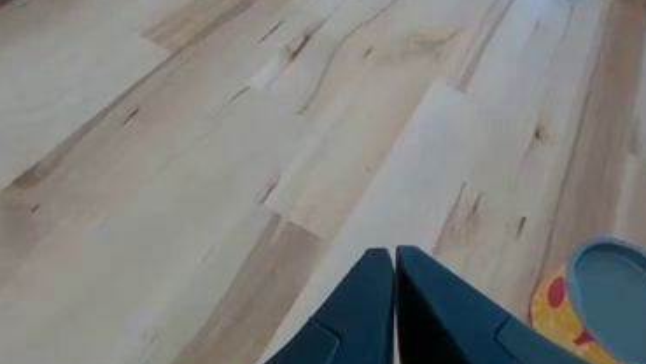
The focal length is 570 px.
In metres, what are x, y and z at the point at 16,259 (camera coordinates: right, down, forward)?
(-0.122, 0.031, 0.229)

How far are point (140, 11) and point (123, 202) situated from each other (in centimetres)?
13.4

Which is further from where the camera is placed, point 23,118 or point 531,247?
point 531,247

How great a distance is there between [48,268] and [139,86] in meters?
0.110

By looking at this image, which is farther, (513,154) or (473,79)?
(473,79)

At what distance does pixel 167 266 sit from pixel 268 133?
9.2cm

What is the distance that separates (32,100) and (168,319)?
132mm

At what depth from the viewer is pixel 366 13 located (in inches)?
15.20

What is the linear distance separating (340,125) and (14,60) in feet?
0.559

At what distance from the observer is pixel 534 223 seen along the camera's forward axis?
306 mm

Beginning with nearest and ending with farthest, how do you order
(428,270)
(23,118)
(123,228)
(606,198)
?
(428,270)
(123,228)
(23,118)
(606,198)

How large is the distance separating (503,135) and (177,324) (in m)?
0.220

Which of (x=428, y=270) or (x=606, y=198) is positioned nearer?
(x=428, y=270)

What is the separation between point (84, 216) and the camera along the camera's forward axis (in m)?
0.248

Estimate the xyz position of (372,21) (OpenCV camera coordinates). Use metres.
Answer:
(0.033, -0.108, 0.380)

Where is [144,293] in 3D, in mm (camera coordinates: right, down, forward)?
(-73, 45, 233)

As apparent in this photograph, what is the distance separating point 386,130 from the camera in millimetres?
322

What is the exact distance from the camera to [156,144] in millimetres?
279

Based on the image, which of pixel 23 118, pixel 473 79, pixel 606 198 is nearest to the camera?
pixel 23 118

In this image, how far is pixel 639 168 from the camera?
0.355 meters

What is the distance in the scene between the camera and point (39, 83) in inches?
11.20

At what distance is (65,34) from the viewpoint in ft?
1.011

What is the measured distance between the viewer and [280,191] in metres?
0.280
